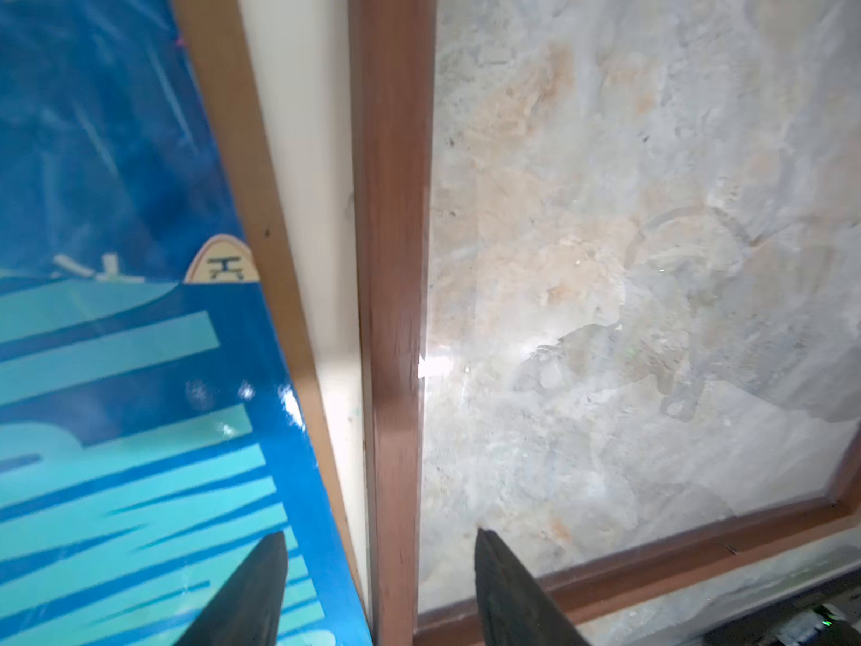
Q1. aligned with the brown backing board at <262, 224> within 50 mm?
A1. no

